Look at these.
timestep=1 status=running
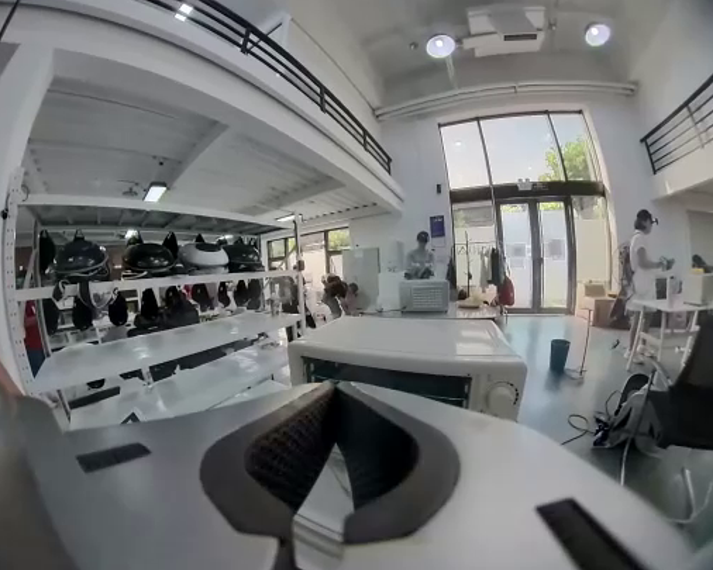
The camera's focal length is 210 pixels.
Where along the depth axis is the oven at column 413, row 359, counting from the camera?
0.32 m.
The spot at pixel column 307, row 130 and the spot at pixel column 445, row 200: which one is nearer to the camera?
The spot at pixel column 307, row 130.
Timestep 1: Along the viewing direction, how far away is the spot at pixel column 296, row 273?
1.89 m.
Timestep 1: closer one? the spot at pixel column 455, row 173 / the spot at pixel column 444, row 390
The spot at pixel column 444, row 390.
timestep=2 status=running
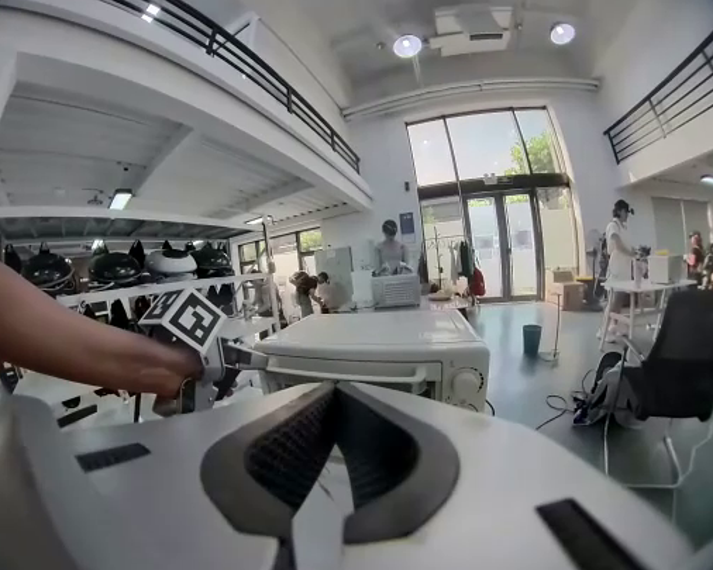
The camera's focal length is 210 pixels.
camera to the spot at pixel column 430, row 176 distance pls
4.44 m.
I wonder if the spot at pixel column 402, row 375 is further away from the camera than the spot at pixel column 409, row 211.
No.
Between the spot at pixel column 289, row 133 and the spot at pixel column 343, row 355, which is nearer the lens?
The spot at pixel column 343, row 355.
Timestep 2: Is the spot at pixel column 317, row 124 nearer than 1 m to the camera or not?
No.
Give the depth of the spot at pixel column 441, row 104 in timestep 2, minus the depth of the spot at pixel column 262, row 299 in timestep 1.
1.64 m.
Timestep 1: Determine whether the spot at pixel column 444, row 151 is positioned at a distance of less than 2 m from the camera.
No.
